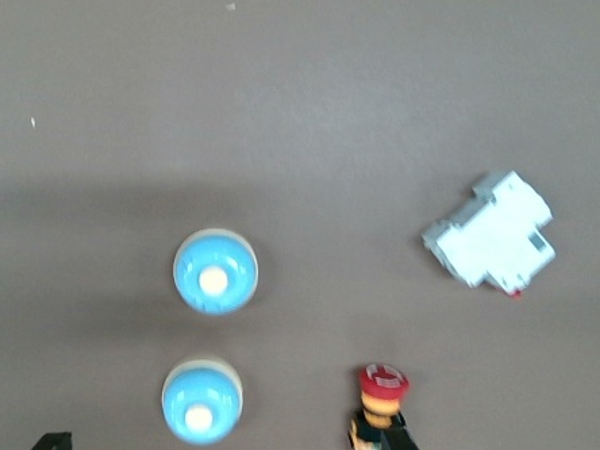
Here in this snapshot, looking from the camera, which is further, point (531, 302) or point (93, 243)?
point (531, 302)

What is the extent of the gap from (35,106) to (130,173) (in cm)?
8.4

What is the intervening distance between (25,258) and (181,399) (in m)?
0.162

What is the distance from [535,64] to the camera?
40.3cm

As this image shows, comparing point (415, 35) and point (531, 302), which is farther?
point (531, 302)

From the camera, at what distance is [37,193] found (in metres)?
0.381

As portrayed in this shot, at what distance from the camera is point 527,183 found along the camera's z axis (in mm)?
413

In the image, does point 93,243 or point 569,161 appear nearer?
point 93,243

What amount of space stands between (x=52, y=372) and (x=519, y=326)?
376 mm

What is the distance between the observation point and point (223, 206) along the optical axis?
0.395 meters

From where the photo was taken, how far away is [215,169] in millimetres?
391

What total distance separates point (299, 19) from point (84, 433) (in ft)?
1.191

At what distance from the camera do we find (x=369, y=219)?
0.406 m

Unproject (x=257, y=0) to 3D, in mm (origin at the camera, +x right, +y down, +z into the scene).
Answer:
(-31, -160, 379)

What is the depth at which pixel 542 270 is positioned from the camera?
0.423 m

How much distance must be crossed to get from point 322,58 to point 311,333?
0.208 meters

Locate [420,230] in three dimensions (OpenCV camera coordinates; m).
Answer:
(0.092, 0.005, 0.411)

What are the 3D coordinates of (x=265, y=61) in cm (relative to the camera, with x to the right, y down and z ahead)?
(-2.6, -11.9, 38.5)

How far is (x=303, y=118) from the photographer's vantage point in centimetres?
39.2

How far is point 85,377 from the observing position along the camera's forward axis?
401 mm

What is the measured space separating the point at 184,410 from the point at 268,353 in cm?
7.9
